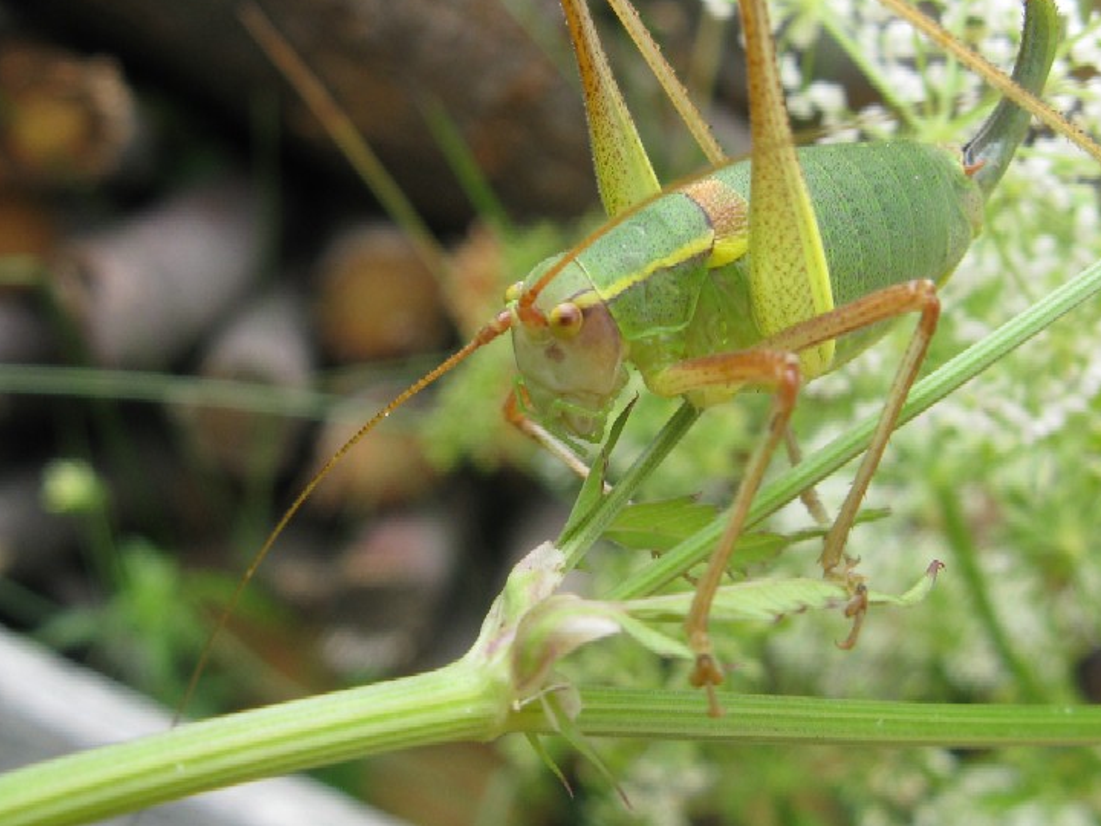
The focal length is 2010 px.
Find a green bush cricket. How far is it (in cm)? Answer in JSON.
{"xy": [743, 237], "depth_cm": 10.2}
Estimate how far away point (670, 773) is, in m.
0.146
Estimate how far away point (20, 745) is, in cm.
14.0
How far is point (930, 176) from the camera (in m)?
0.100
